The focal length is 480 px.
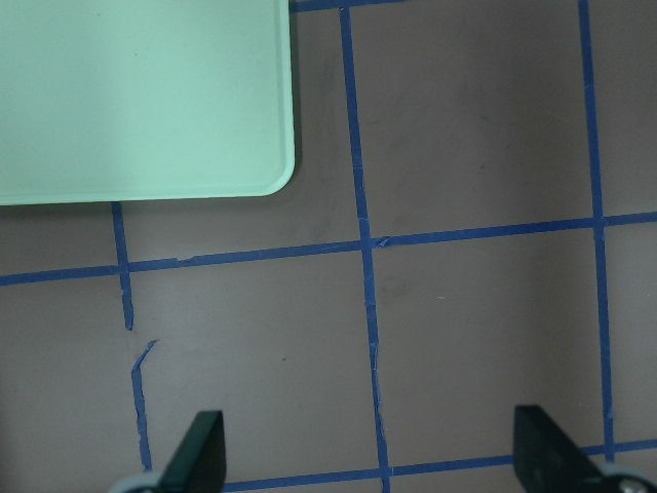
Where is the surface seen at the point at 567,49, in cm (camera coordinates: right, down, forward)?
(23.6, -19.7, 47.2)

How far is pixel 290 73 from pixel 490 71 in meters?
0.20

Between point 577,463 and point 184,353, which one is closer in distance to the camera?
point 577,463

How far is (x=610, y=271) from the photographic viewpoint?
0.49 metres

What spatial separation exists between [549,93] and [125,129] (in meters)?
0.42

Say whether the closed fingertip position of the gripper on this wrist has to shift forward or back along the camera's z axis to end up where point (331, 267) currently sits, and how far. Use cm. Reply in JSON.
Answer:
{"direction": "forward", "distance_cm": 32.6}

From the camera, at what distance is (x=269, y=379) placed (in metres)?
0.49

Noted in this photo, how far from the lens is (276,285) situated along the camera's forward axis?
0.49 metres

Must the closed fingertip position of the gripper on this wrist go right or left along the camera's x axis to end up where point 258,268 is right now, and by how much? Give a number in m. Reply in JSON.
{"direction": "left", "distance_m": 0.085}

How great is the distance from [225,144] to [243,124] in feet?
0.09

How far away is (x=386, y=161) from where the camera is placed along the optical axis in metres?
0.48

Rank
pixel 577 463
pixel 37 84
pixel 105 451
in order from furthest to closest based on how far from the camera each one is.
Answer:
pixel 105 451
pixel 37 84
pixel 577 463

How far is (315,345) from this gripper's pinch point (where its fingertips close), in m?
0.34

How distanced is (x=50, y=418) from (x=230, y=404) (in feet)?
0.61

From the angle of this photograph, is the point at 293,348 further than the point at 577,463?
Yes

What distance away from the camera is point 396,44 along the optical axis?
46.9 cm

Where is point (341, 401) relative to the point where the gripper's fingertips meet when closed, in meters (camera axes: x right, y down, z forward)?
(0.000, 0.102, 0.338)

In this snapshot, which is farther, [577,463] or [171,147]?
[171,147]

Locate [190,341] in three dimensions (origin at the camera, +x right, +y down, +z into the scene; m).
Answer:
(-0.143, 0.096, 0.489)

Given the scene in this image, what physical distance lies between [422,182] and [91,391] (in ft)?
1.32

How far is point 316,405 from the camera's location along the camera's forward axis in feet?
1.64

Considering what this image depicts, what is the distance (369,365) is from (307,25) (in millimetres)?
347

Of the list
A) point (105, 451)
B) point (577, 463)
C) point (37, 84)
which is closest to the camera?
point (577, 463)

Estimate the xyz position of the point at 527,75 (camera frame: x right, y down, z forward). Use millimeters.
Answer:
(196, -172, 474)

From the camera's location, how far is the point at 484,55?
47.1 centimetres

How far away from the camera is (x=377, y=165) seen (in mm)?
479

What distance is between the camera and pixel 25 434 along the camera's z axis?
0.49 metres
